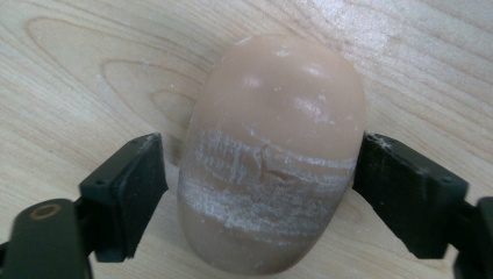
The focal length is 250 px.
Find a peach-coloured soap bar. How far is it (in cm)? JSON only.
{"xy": [274, 136], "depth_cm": 6.9}
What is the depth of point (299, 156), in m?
0.070
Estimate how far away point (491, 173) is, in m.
0.102
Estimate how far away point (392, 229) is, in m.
0.074
